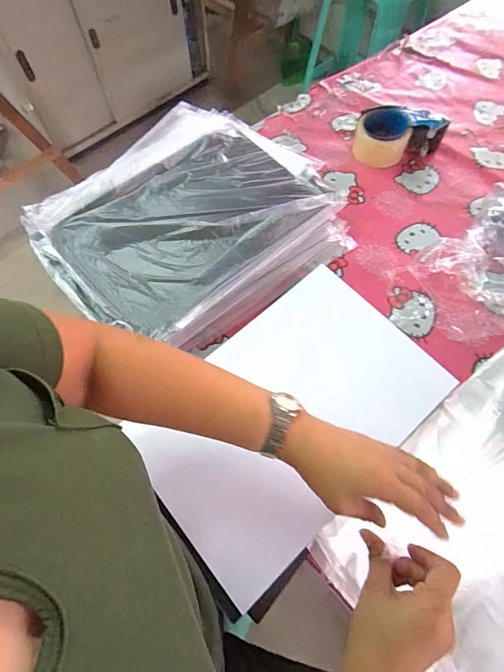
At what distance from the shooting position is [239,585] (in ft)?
1.29

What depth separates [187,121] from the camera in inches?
25.88

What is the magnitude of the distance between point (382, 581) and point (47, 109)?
1999mm

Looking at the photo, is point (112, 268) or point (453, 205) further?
point (453, 205)

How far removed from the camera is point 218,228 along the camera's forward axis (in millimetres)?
564

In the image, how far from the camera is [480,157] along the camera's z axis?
69.7 centimetres

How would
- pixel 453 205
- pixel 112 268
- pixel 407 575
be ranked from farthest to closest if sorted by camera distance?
pixel 453 205 → pixel 112 268 → pixel 407 575

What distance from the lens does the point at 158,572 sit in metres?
0.22

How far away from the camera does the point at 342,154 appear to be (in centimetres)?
71.3

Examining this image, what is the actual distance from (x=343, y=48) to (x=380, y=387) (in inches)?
68.46

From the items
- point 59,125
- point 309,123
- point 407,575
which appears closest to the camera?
point 407,575

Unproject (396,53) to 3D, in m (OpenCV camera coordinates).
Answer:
(0.324, -0.634, 0.831)

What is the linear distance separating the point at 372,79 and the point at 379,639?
3.164 ft

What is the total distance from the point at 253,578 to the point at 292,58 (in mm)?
2338

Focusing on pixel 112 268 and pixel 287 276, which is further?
pixel 287 276

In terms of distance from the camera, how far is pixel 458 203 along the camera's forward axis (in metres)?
0.66

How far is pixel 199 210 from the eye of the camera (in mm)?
586

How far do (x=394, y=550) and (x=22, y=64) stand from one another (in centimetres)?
179.0

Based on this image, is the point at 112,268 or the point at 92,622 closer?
the point at 92,622

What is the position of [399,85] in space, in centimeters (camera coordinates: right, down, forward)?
(31.7, -53.8, 79.6)

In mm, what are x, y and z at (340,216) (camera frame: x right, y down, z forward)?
(154, -207, 642)

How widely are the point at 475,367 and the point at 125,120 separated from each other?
5.934 feet

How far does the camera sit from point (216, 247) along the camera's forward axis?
21.72 inches
